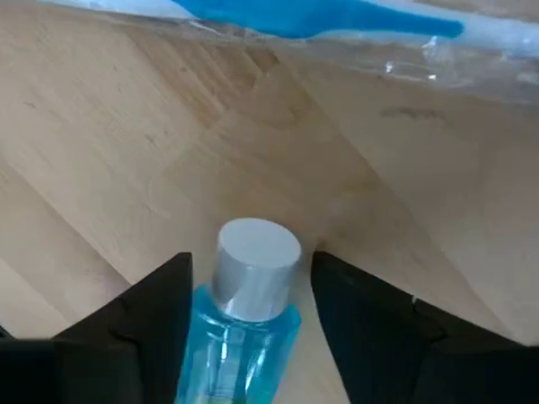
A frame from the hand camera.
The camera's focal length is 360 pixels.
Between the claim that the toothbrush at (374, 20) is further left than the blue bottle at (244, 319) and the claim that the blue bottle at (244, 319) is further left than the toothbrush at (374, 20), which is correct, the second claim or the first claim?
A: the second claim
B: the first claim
A
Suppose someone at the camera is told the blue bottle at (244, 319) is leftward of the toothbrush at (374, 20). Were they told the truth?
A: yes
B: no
A
